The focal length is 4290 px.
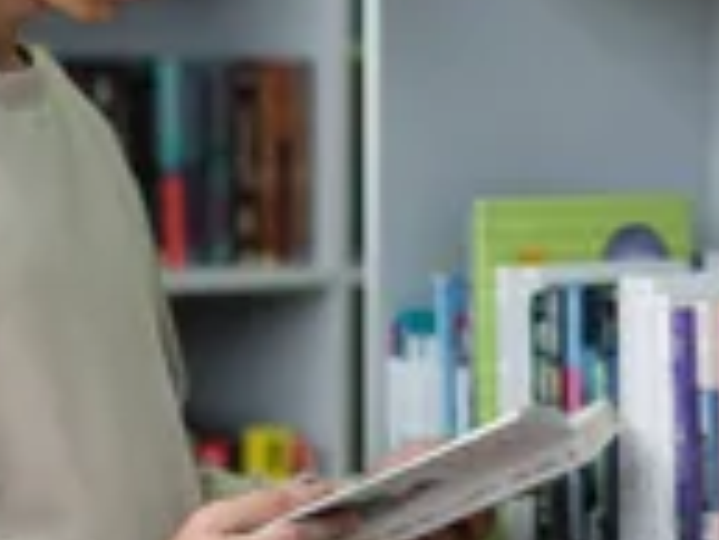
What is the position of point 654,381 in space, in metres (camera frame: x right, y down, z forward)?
(0.20, 0.08, 2.95)

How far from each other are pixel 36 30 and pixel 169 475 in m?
1.64

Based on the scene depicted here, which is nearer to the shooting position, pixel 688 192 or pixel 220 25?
pixel 688 192

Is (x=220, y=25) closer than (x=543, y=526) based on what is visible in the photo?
No

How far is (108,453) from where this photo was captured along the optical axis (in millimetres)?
2569

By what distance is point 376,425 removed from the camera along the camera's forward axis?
10.5 ft

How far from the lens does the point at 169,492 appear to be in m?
2.63

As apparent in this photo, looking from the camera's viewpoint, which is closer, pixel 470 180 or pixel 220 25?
pixel 470 180

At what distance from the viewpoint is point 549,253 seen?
3.15 meters

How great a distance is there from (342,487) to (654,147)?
0.76 m

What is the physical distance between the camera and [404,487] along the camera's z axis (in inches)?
108

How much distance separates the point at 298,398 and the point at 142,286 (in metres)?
1.62

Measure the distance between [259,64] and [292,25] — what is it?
10 cm

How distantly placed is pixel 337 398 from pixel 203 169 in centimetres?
27

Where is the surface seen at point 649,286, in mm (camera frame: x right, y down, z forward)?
(199, 12, 2943)

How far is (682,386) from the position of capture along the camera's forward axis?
115 inches

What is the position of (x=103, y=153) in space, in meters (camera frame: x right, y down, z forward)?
(-0.16, -0.07, 2.66)

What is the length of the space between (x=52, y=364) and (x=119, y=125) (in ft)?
5.09

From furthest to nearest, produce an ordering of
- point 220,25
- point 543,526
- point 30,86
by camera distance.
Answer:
1. point 220,25
2. point 543,526
3. point 30,86

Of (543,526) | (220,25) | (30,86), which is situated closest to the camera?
(30,86)

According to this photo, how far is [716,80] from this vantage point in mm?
3388

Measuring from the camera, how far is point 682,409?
2.93m

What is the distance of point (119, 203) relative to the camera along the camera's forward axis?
266cm
